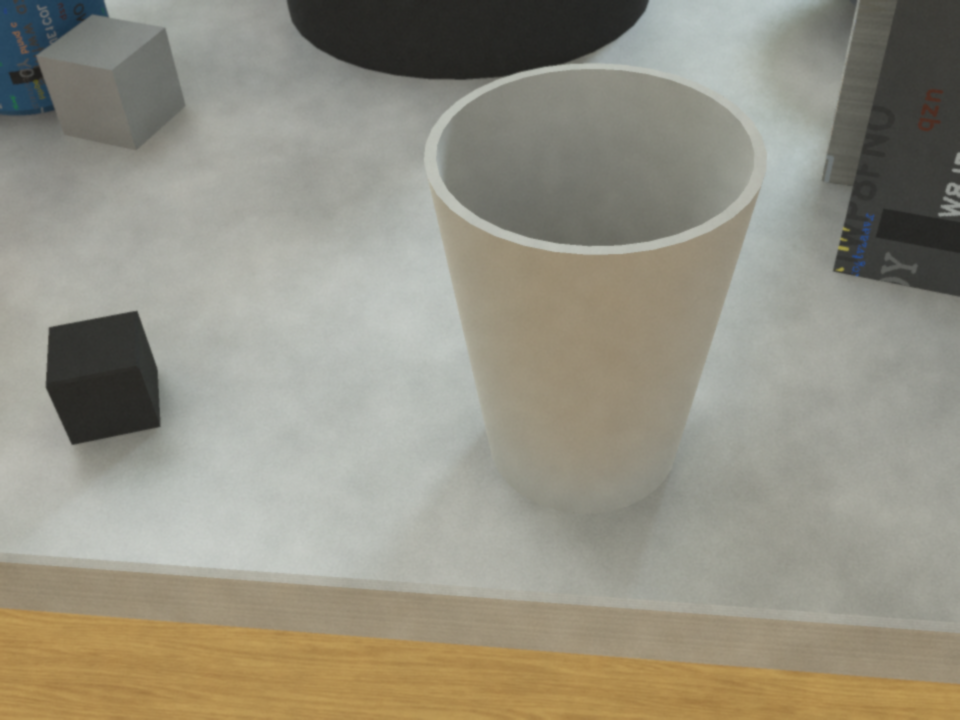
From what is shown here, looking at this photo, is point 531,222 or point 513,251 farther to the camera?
point 531,222

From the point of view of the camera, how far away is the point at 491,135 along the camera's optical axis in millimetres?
301

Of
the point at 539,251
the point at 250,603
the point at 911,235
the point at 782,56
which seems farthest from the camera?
the point at 782,56

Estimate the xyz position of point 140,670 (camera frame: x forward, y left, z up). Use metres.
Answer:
(1.314, 0.411, -0.376)

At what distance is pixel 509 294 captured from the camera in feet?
0.855

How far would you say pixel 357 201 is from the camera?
1.463 feet

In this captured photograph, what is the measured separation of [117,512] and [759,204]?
0.267 metres

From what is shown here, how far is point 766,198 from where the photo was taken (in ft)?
1.430

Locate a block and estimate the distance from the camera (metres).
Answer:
(112, 81), 0.457 metres

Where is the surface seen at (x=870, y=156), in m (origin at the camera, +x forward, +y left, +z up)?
(0.365, -0.131, 0.068)

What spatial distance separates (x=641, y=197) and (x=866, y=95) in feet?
0.476

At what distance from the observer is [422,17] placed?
1.614ft

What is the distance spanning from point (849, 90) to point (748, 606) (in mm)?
214

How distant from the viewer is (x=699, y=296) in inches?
10.39

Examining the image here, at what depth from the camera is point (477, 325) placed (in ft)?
0.928

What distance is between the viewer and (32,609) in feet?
1.122

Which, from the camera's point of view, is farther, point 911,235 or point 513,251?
point 911,235

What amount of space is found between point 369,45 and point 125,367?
0.780 ft
